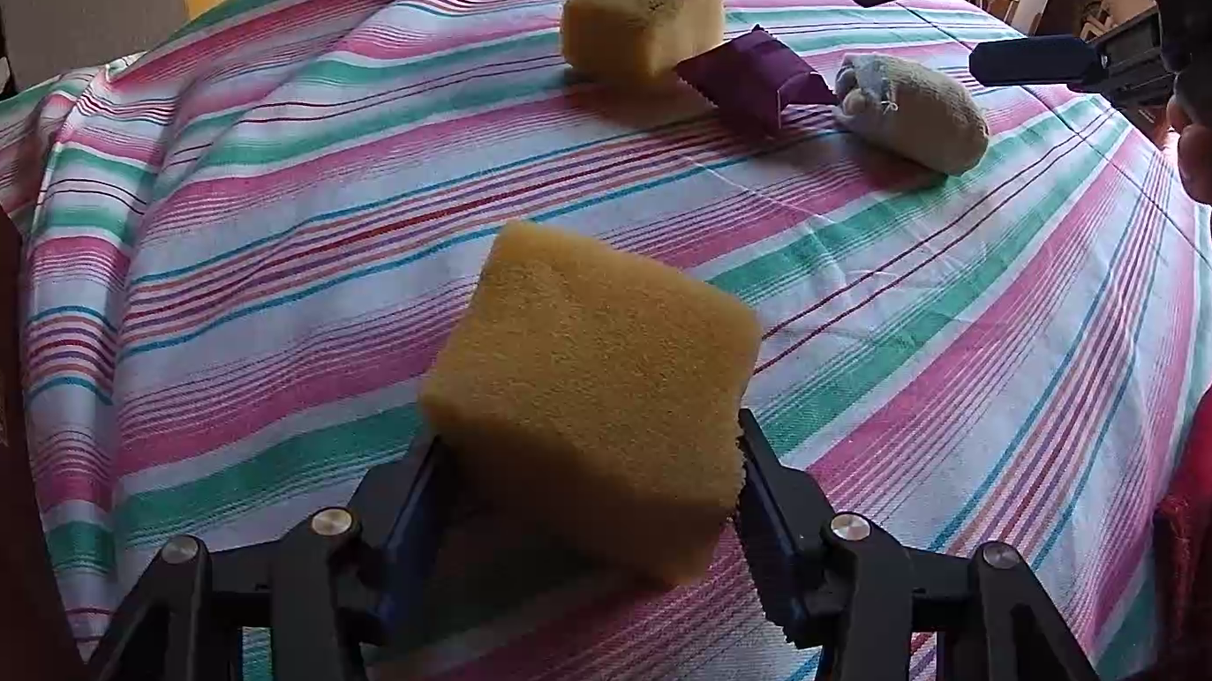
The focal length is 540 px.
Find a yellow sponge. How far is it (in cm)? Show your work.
Position in the image: (584, 390)
Endpoints: (453, 330), (742, 461)
Size in the image = sqrt((742 - 453)^2 + (461 - 330)^2) = 317 px
Physical size: about 5.9 cm
Distance from the camera = focal length * physical size / size in the image = 540 * 5.9 / 317 = 10.1 cm
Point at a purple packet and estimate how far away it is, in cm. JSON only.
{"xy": [751, 75], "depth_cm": 21.2}
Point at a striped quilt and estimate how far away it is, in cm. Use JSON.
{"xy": [261, 214], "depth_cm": 16.6}
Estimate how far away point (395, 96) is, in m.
0.224
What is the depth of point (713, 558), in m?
0.104
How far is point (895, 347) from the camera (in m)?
0.148
